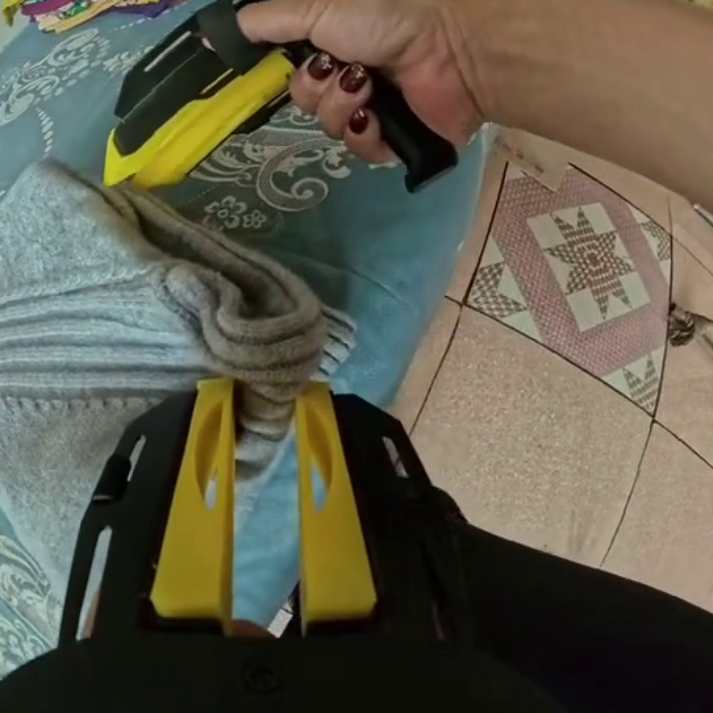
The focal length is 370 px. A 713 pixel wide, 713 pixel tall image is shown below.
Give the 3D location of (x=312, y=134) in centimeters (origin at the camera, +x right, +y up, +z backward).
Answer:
(-2.7, 18.1, -27.4)

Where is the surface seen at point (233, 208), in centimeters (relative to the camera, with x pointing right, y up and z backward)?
(-8.7, 11.3, -25.5)

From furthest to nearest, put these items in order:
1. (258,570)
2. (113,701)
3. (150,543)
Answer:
(258,570) > (150,543) > (113,701)

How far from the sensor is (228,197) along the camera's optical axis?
257 mm

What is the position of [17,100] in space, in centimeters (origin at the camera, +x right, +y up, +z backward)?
(-44.7, 39.7, -30.3)

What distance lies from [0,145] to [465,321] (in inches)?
33.95

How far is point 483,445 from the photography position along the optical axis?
0.75 metres

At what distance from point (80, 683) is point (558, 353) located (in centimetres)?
90.7

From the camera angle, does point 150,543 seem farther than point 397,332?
No

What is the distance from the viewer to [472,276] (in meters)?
0.79

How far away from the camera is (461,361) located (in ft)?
2.53

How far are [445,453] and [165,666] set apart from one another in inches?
29.63

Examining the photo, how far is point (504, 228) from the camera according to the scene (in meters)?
0.82

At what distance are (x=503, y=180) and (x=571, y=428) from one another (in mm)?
593

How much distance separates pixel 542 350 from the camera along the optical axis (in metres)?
0.79

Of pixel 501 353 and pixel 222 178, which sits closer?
pixel 222 178

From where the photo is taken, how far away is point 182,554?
0.198 feet

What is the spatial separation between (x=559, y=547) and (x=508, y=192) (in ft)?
2.70

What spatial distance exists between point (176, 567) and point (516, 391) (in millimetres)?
809

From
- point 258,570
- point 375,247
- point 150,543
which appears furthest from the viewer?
point 375,247

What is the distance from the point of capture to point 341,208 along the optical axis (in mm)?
255

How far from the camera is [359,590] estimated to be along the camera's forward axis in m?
0.06

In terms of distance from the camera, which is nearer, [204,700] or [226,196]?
[204,700]
